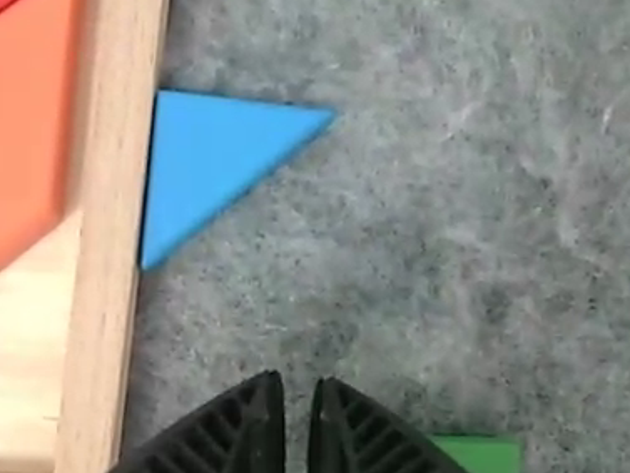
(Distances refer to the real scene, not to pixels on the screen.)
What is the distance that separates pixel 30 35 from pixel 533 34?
0.100 metres

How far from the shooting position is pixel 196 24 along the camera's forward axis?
0.515ft

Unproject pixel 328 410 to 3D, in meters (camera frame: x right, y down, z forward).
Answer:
(0.002, 0.028, 0.121)

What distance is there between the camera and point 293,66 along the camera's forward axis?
157mm

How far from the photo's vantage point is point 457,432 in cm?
15.4

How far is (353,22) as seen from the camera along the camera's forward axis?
15.9 cm

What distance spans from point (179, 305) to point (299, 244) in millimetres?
27

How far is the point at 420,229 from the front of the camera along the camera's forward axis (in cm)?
15.7

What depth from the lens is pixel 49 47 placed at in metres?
0.143

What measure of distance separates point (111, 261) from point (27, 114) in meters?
0.031

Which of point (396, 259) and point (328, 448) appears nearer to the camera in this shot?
point (328, 448)

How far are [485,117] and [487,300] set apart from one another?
1.50 inches

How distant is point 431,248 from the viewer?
0.157 meters

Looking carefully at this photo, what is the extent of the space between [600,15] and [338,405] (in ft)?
0.335

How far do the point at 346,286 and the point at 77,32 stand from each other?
0.071 meters

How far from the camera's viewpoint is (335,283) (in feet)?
0.507

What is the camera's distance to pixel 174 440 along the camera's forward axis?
0.107 metres

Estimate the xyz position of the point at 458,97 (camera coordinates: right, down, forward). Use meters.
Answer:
(0.030, -0.029, 0.159)

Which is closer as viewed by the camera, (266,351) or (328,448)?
(328,448)

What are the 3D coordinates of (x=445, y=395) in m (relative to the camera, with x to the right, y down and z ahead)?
(0.027, 0.033, 0.154)

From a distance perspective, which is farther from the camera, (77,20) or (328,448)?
(77,20)
